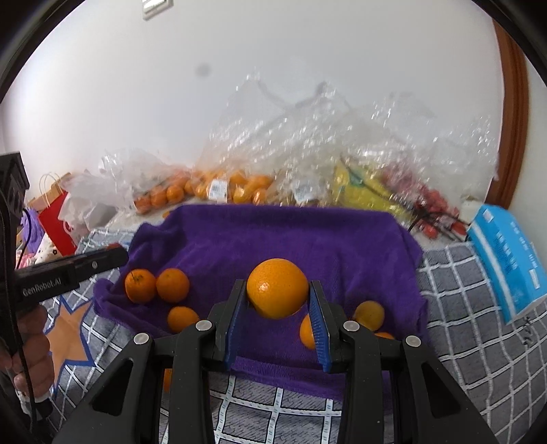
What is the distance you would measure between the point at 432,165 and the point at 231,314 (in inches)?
14.18

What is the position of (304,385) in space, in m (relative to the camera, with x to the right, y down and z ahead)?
(0.020, 0.113, 0.125)

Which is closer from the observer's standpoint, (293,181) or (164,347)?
(164,347)

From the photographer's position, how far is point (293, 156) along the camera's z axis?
33.4 centimetres

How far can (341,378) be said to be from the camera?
116mm

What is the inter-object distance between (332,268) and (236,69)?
38.5cm

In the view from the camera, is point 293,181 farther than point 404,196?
Yes

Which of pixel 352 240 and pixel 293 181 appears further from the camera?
pixel 293 181

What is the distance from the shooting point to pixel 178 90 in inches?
13.43

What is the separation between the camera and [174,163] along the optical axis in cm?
45.7

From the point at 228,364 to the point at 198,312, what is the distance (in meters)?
0.16

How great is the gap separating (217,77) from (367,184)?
34.6 centimetres

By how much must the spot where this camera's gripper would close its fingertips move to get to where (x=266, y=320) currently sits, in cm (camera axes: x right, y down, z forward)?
(-1.2, 4.9, 6.3)

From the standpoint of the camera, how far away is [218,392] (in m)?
0.14

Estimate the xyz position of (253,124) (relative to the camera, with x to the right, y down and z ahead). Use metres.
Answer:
(-0.042, -0.188, 0.328)

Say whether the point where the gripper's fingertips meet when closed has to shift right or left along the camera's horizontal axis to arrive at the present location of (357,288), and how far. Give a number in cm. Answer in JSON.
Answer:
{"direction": "right", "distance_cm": 8.1}

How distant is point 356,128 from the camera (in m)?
0.26

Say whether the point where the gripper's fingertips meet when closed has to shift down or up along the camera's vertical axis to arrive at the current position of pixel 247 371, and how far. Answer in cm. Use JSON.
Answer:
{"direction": "down", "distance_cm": 6.7}

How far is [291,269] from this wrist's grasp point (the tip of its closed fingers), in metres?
0.03

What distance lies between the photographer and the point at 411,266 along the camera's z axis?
0.567 feet

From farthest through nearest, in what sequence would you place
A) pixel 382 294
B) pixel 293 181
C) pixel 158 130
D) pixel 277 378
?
pixel 158 130
pixel 293 181
pixel 382 294
pixel 277 378

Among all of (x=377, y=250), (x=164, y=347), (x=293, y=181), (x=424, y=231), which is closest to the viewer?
(x=164, y=347)

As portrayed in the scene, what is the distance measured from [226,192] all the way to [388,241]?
0.876ft

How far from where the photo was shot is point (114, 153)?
27.7 cm

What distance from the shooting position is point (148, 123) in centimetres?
39.6

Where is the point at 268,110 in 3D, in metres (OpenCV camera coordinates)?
(-0.015, -0.206, 0.311)

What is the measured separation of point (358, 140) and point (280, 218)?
0.16m
